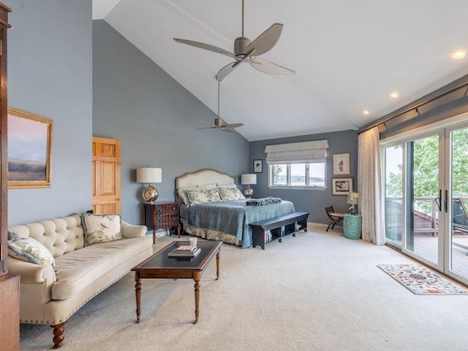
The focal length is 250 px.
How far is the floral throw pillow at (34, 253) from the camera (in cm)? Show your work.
Endpoints: (7, 245), (54, 258)
Physical span ≈ 40.2 cm
Apparent span = √((54 − 7)² + (258 − 245)²) = 49 px
Distance from the camera = focal length × physical span ÷ apparent span = 250 × 40.2 ÷ 49 = 205.1 cm
